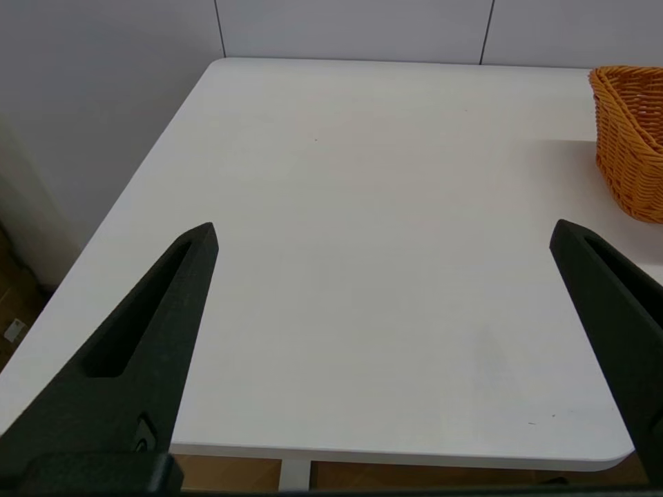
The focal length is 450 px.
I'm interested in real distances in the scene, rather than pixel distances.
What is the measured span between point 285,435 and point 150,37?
0.636 metres

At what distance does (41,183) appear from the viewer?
892mm

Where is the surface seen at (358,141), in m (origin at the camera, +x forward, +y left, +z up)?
(0.523, -0.033, 0.125)

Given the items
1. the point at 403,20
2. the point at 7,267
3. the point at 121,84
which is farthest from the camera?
the point at 7,267

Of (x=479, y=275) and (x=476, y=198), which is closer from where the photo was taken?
(x=479, y=275)

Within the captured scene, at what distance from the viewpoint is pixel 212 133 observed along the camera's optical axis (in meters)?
0.537

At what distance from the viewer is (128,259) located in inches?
15.31

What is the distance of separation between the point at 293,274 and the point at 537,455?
22.1cm

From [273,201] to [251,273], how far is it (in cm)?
9.7

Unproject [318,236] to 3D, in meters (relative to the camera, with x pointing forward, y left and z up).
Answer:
(0.409, 0.012, 0.011)

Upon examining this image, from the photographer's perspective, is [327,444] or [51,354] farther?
[51,354]

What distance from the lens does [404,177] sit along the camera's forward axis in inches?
18.72

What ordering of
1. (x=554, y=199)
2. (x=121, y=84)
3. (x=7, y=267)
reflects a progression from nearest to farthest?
1. (x=554, y=199)
2. (x=121, y=84)
3. (x=7, y=267)

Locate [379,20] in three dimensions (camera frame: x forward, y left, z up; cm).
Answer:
(64.7, -7.1, 33.2)

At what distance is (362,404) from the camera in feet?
0.962

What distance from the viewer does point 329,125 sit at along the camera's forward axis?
1.810 feet

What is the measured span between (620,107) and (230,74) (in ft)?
1.639

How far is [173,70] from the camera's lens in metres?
0.713

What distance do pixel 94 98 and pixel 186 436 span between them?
2.195 ft

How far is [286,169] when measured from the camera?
19.03 inches

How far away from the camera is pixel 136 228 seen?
41.8 cm

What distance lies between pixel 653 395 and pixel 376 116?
526mm

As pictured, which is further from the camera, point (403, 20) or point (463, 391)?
point (403, 20)
